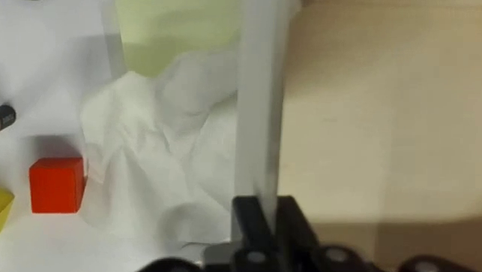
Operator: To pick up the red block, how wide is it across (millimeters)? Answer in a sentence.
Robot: The red block measures 32mm across.
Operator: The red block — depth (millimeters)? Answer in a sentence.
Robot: Along the camera's viewing axis, the red block is 328mm out.
